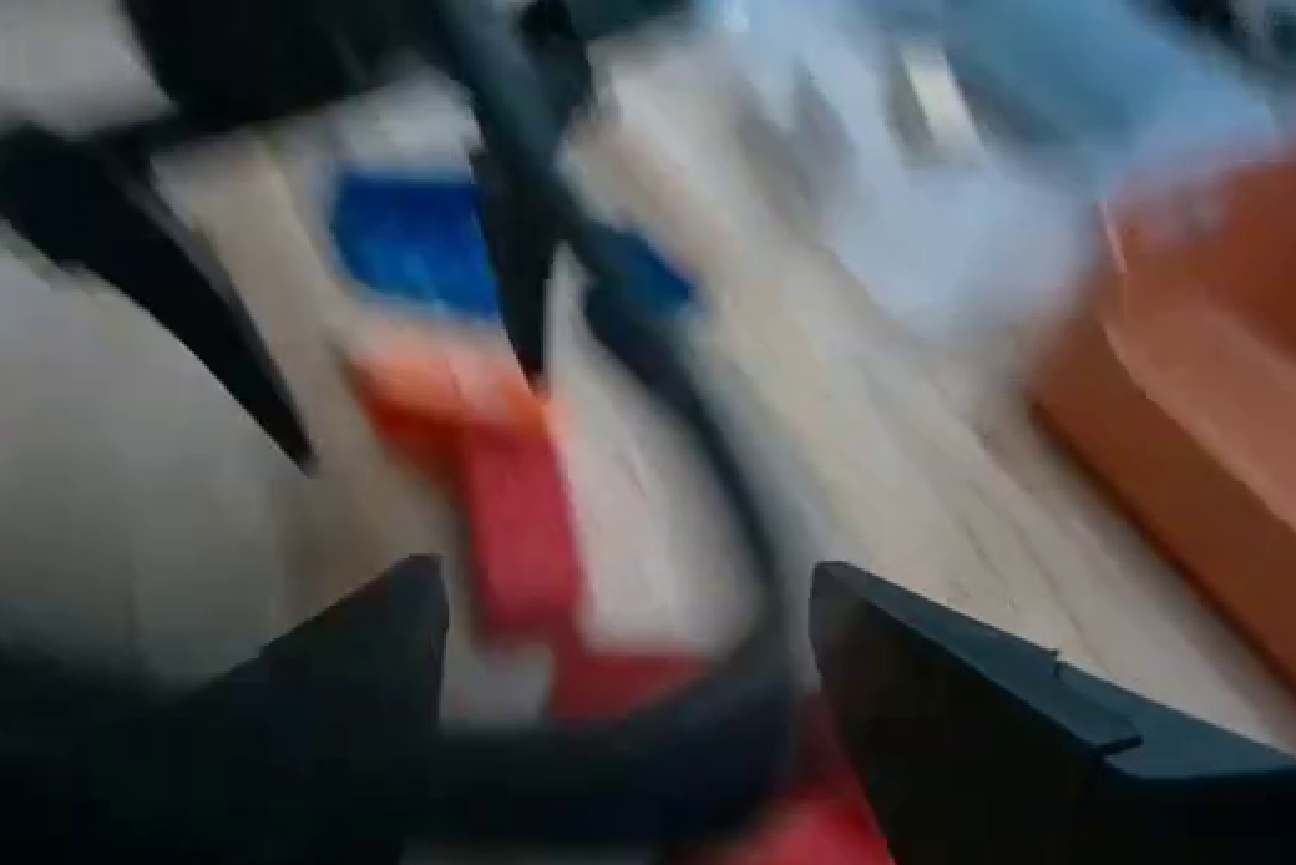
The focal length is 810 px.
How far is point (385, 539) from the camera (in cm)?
26.9
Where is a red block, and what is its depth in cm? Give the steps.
Pixel: (529, 584)
Edge pixels: (508, 437), (534, 640)
Apparent span = √((534 − 508)² + (640 − 437)²) = 205 px
True span ≈ 6.4 cm
Distance = focal length × true span ÷ apparent span = 810 × 6.4 ÷ 205 = 25.3 cm
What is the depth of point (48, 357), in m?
0.304
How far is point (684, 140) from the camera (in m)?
0.406
